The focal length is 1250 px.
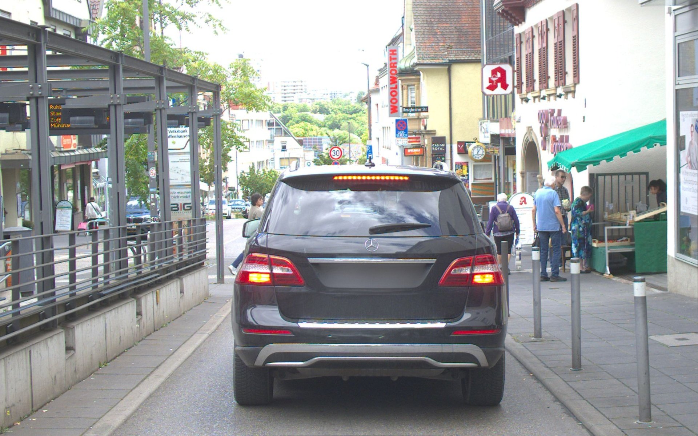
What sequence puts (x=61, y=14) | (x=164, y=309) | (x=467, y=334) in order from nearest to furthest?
(x=467, y=334) → (x=164, y=309) → (x=61, y=14)

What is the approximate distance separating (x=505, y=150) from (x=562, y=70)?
2146 centimetres

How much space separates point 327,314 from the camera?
8015mm

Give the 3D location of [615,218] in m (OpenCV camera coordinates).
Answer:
(5.00, 0.08, 23.17)

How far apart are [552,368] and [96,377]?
390cm

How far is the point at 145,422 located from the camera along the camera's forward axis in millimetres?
8448

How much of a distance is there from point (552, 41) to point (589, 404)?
65.1 ft

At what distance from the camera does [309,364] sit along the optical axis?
802 centimetres

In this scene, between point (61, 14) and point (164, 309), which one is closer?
point (164, 309)

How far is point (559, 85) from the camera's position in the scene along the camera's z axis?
89.5 feet

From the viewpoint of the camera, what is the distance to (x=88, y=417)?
8519 millimetres

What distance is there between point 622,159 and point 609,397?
11.7 m

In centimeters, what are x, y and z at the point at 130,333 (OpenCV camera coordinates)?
(-201, 111, 1158)

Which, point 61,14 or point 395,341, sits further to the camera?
point 61,14

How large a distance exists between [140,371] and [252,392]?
229 centimetres

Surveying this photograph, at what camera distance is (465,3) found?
198 feet

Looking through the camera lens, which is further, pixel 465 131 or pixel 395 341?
pixel 465 131

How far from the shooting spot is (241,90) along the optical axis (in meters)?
25.7

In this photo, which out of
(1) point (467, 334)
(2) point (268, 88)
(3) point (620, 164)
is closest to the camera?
(1) point (467, 334)

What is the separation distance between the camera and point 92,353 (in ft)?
33.0

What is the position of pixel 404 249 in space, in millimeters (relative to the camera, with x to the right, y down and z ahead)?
(376, 232, 8055)

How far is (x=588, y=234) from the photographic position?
2199 cm

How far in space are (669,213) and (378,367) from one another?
1371 centimetres
